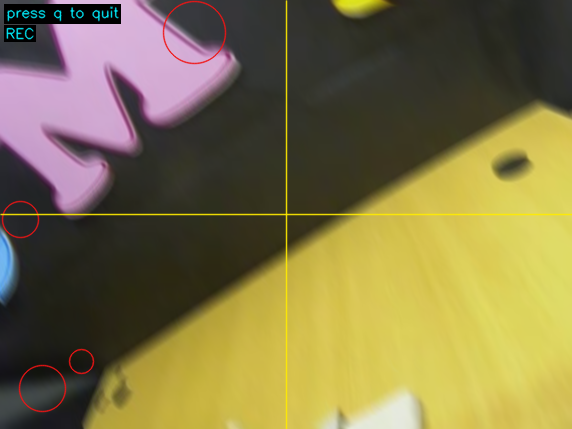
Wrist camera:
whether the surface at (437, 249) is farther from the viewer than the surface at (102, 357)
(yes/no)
no
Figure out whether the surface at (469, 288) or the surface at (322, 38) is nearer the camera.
surface at (469, 288)
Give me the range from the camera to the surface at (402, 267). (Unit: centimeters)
54
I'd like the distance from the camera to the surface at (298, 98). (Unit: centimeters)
62
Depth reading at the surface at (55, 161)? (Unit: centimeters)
60
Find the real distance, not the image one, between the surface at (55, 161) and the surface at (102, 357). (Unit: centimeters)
55
